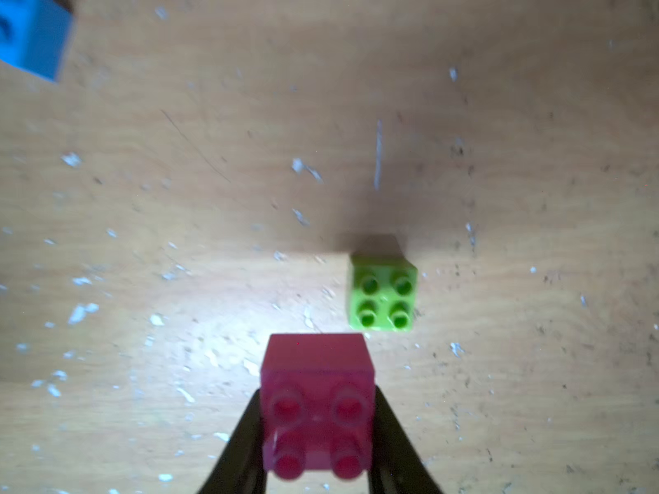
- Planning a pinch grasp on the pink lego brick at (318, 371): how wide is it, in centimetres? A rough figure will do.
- About 3 cm.
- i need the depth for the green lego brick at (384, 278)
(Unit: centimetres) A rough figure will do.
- The green lego brick at (384, 278) sits about 14 cm away.
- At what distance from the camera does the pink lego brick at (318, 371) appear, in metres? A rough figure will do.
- Roughly 0.07 m.
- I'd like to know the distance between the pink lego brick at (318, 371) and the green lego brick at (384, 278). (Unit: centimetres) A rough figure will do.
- Roughly 8 cm.
